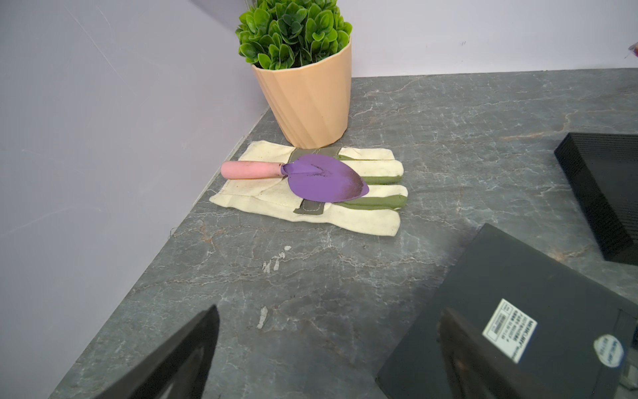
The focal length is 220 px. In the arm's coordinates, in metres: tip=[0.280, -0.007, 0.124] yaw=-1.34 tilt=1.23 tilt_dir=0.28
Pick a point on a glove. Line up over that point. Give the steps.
Glove: at (373, 213)
Spot straight below the gripper: (340, 373)
Offset right in the image ≈ 0.046 m
Offset up in the image ≈ 0.132 m
Image right, in the arm's axes = (cos(yaw), sin(yaw)) = (cos(-1.34), sin(-1.34)) = (0.229, -0.973)
Image up, in the arm's axes = (-sin(yaw), cos(yaw)) = (0.973, 0.229)
Move = offset right · image right + offset up · image up = 0.046 · (0.229, -0.973) + 0.132 · (0.973, 0.229) = (0.139, -0.015) m
Goal = tip + move = (0.280, -0.007) + (0.139, -0.015) = (0.419, -0.022) m
Distance to move = √(0.139² + (-0.015)²) = 0.140 m
Lined up before the move (within 0.02 m)? 0.140 ≥ 0.02, so no
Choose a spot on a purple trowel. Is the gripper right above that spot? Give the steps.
Purple trowel: at (324, 178)
Spot straight below the gripper: (340, 373)
Offset right in the image ≈ -0.005 m
Offset up in the image ≈ 0.178 m
Image right, in the arm's axes = (cos(yaw), sin(yaw)) = (cos(-1.34), sin(-1.34)) = (0.229, -0.973)
Image up, in the arm's axes = (-sin(yaw), cos(yaw)) = (0.973, 0.229)
Move = offset right · image right + offset up · image up = -0.005 · (0.229, -0.973) + 0.178 · (0.973, 0.229) = (0.172, 0.046) m
Goal = tip + move = (0.280, -0.007) + (0.172, 0.046) = (0.452, 0.039) m
Distance to move = √(0.172² + 0.046²) = 0.178 m
Lined up (within 0.02 m)? 0.178 ≥ 0.02, so no
